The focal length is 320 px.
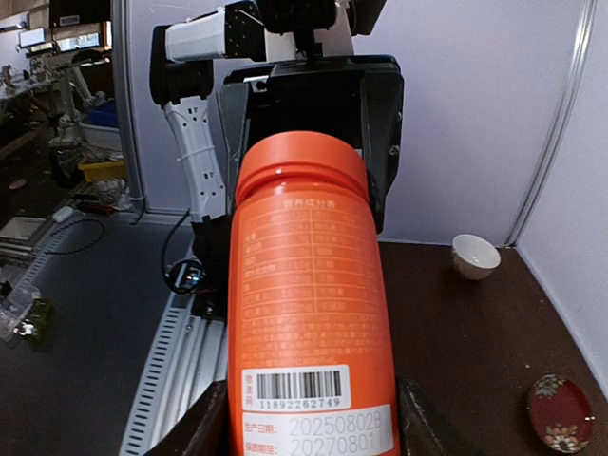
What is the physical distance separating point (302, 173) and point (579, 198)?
79.8cm

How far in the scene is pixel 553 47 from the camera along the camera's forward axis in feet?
1.719

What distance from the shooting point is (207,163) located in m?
0.474

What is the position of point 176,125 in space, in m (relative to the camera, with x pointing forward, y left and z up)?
(0.445, 0.200, 0.151)

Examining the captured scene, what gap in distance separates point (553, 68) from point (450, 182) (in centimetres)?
40.4

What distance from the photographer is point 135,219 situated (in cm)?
70.5

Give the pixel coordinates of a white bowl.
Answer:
[474,255]

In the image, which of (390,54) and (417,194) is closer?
(390,54)

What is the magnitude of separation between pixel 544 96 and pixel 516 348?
0.585 metres

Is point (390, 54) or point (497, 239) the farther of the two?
point (497, 239)

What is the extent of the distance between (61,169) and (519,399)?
1.274 meters

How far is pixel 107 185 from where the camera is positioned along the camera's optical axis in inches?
30.49

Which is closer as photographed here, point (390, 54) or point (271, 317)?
point (271, 317)

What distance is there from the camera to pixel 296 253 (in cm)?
9.0

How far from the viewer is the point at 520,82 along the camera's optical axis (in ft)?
1.905

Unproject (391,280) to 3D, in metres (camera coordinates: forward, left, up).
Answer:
(0.633, -0.169, -0.112)

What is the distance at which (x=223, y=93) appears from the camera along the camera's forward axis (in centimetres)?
15.8

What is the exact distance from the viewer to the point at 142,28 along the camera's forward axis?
504 millimetres
